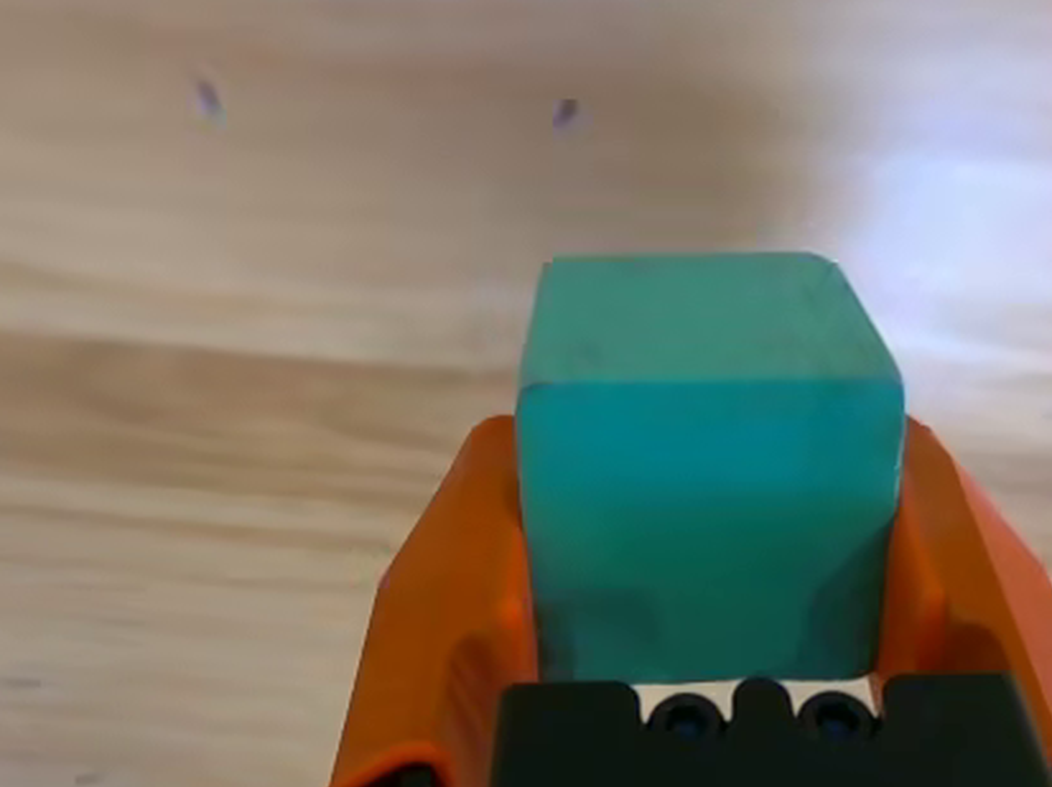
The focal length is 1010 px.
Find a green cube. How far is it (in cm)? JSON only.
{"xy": [696, 457], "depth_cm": 10.7}
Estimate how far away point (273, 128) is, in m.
0.186
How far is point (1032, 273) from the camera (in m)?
0.188
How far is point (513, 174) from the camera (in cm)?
18.7
